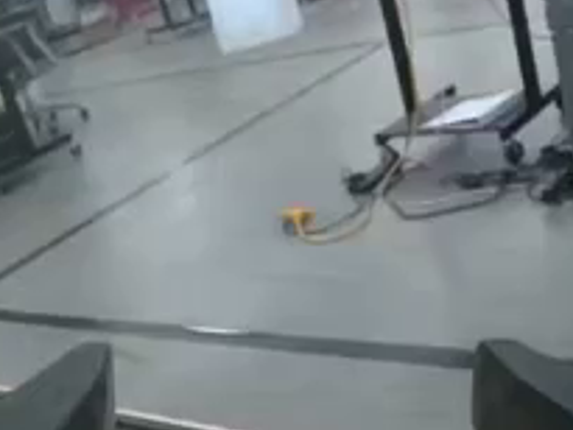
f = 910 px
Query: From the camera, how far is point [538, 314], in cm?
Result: It's 228.2 cm away.
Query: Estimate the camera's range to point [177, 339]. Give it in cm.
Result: 262.9 cm, roughly.
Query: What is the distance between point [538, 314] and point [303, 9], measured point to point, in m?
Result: Roughly 4.361 m.
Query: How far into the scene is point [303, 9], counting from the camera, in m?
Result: Roughly 6.285 m from the viewpoint.
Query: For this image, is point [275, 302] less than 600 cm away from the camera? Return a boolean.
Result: true
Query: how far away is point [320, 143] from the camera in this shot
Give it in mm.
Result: About 3977 mm from the camera.
